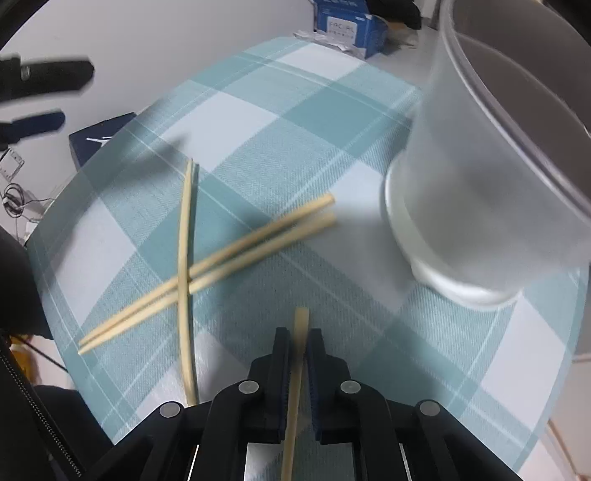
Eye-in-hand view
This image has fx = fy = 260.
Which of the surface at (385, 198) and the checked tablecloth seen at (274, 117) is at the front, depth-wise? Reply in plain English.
Should be the surface at (385, 198).
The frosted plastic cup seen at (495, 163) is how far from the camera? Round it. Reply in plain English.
The frosted plastic cup seen at (495, 163) sits about 5 cm away.
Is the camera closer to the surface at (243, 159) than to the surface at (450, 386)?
no
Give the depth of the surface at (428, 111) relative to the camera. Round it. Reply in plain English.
That's 8 cm.
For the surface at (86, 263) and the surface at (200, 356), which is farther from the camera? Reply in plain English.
The surface at (86, 263) is farther.
